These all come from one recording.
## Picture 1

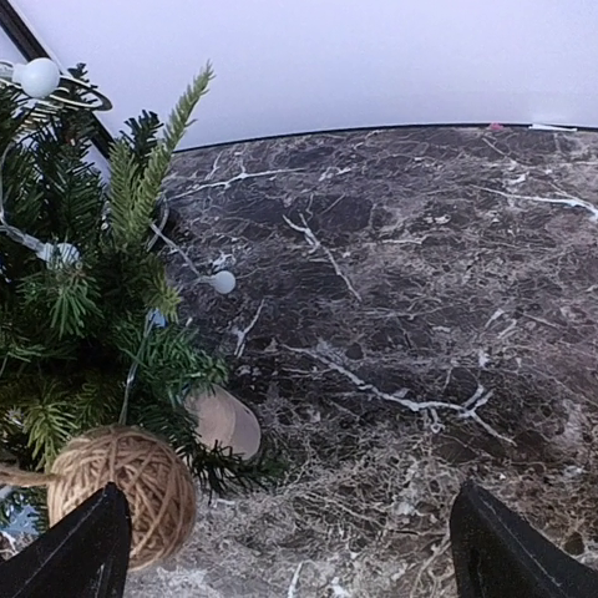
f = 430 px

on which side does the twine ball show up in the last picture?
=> Left
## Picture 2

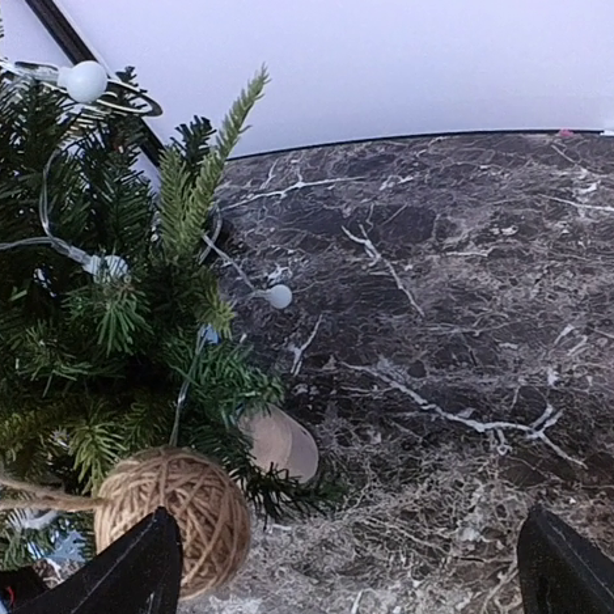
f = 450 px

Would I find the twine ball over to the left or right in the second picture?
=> Left
